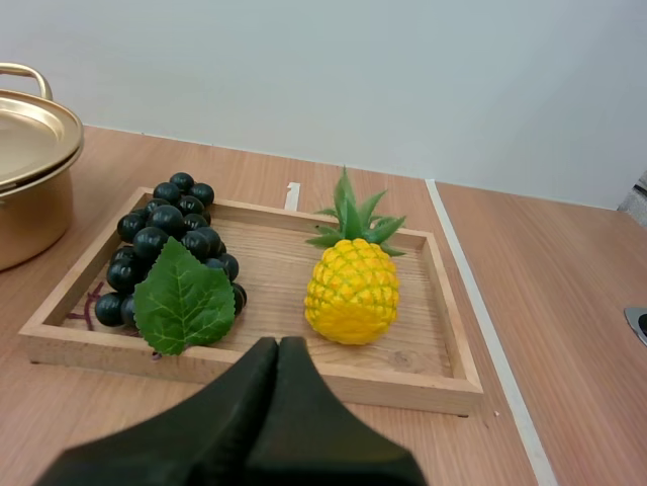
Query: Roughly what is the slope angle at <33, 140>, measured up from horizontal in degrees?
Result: 8 degrees
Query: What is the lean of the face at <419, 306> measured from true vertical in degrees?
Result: 89 degrees
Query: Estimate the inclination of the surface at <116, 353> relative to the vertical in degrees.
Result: 3 degrees
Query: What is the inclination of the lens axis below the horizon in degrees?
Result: 37 degrees
